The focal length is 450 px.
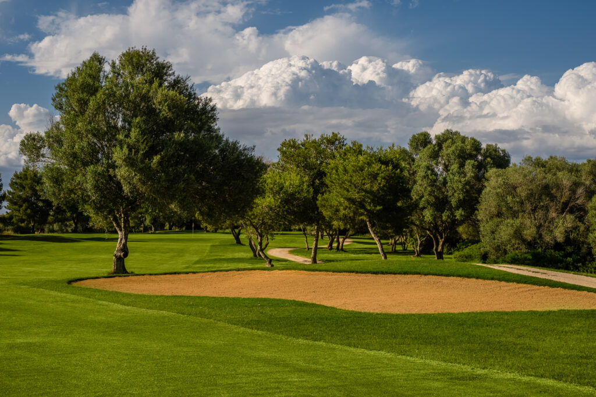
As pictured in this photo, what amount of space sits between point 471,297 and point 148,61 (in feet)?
81.4

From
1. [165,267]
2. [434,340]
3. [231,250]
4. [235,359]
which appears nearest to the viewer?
[235,359]

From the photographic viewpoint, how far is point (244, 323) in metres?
14.0

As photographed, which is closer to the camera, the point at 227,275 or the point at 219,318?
the point at 219,318

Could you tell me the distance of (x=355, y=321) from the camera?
1462cm

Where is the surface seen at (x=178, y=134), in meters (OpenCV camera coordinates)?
(-7.16, -3.82, 26.67)

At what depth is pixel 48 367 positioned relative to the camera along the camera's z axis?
8.03 m

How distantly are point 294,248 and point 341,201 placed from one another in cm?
3150

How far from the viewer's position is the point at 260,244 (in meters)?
40.6

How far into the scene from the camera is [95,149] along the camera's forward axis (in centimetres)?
2678

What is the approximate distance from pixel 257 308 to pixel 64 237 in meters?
61.3

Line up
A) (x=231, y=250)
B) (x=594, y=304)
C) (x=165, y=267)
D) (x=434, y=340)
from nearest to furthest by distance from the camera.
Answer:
(x=434, y=340), (x=594, y=304), (x=165, y=267), (x=231, y=250)

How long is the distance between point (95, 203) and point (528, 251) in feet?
130

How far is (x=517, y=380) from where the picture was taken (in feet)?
27.9

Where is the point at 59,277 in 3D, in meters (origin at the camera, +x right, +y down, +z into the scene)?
(-15.03, 4.96, 28.02)

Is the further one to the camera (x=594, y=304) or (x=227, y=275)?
(x=227, y=275)

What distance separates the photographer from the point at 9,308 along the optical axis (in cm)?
1461

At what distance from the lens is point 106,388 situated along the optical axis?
22.8 ft

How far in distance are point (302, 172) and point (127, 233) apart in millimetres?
16793

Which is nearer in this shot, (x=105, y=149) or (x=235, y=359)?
(x=235, y=359)

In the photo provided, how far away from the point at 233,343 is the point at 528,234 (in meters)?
41.5

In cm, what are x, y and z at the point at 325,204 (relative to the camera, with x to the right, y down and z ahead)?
(235, 48, 3862)

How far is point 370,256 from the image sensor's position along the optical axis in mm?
52312
